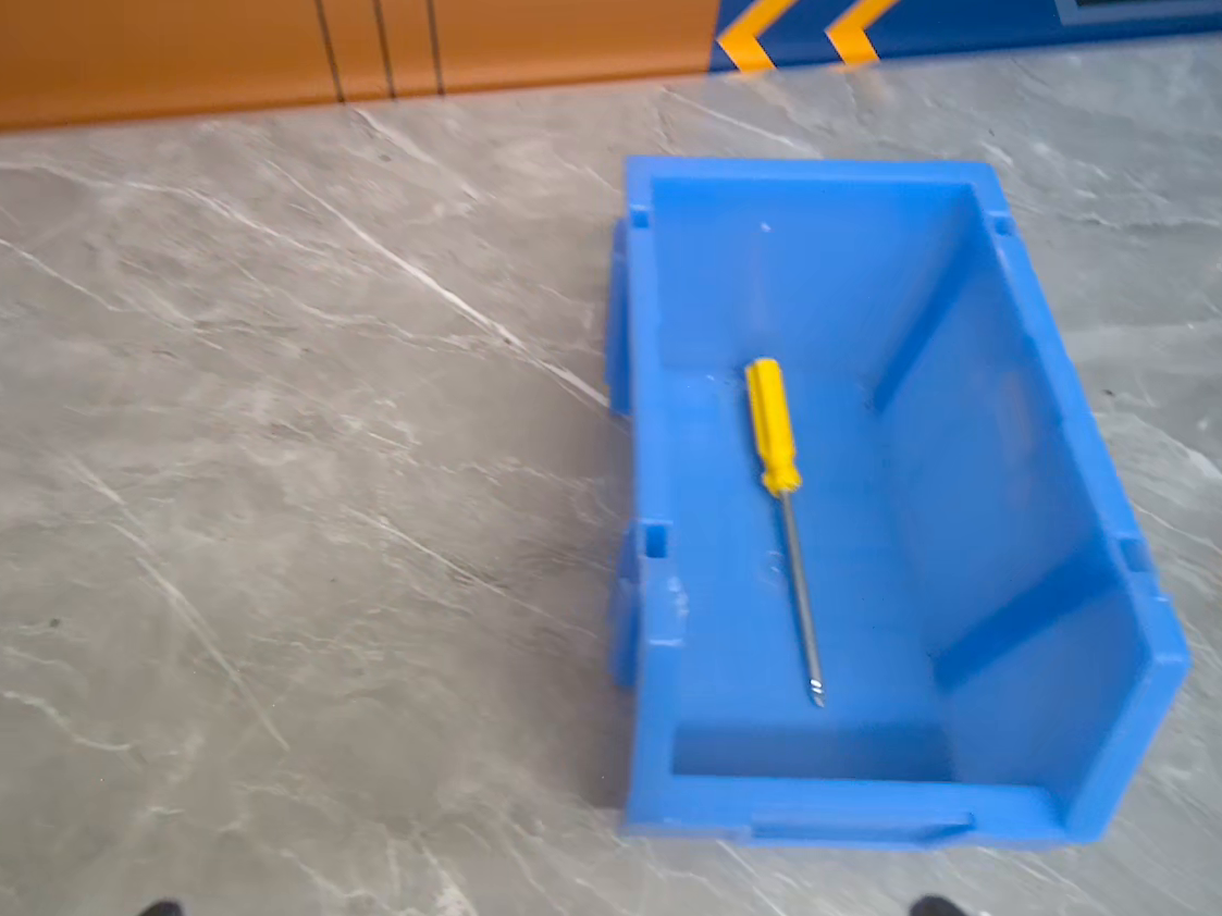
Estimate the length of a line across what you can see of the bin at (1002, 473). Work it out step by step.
True span ≈ 15.5 cm
Opposite edges: (631, 506), (1126, 498)
Apparent span = √((1126 - 631)² + (506 - 498)²) = 495 px
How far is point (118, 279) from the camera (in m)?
0.430
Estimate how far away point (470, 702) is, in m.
0.313
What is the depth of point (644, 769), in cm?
23.0
